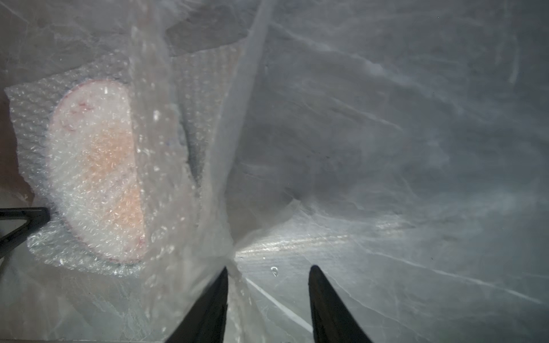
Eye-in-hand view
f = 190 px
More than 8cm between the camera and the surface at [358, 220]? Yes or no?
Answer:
Yes
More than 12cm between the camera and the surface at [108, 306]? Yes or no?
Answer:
Yes
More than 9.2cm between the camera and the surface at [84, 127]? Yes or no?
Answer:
Yes
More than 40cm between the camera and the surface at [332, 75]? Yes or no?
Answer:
No
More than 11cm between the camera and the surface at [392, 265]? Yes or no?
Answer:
Yes
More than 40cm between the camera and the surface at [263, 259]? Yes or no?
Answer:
No
